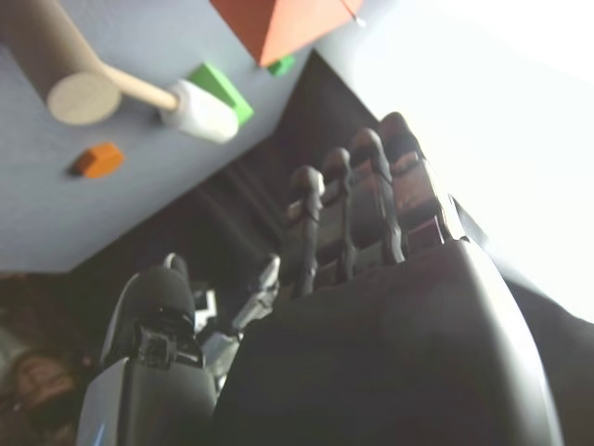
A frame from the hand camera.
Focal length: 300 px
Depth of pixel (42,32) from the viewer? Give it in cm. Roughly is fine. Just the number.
15
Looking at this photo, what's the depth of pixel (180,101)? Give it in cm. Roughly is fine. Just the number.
28
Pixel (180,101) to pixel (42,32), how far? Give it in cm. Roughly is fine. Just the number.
13
